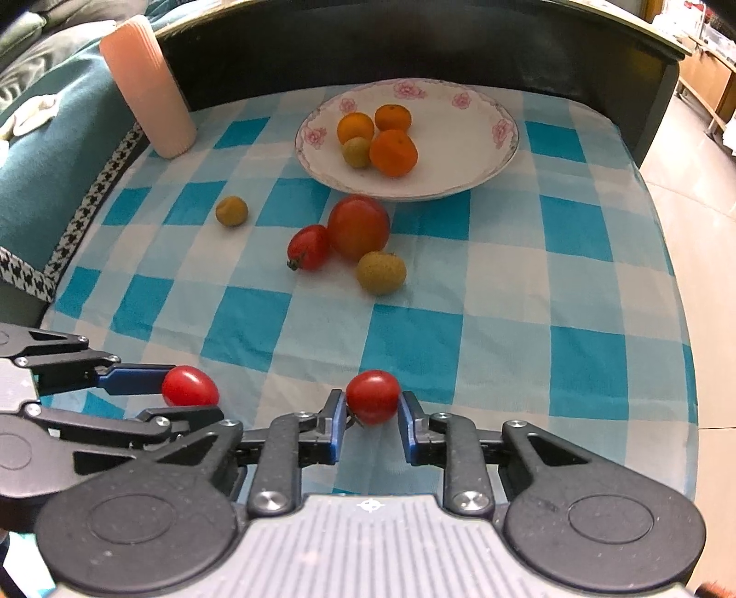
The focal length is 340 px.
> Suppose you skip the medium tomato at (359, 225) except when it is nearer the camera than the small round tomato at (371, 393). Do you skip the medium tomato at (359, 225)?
yes
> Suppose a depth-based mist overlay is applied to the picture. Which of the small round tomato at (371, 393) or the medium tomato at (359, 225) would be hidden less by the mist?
the small round tomato
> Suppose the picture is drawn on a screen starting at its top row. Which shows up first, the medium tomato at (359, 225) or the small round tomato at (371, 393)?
the medium tomato
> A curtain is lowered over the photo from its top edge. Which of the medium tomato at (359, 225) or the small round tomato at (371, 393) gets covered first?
the medium tomato
